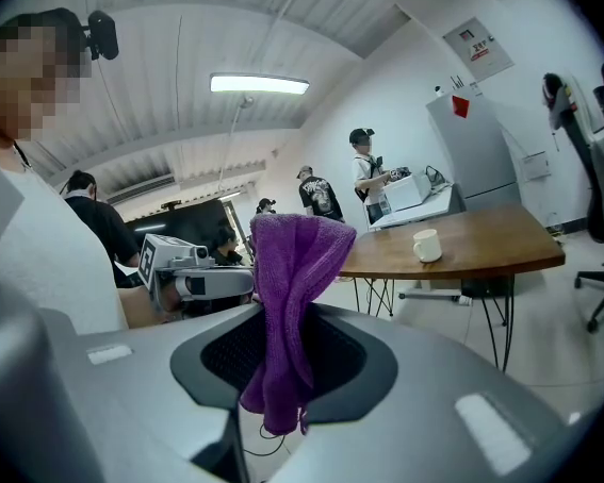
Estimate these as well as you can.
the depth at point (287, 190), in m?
Approx. 4.210 m
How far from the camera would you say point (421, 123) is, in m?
Approx. 1.480 m
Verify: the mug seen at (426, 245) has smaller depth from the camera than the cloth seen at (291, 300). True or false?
False
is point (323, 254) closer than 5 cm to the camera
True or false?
False
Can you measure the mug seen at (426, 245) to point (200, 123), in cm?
Approx. 310.0 cm
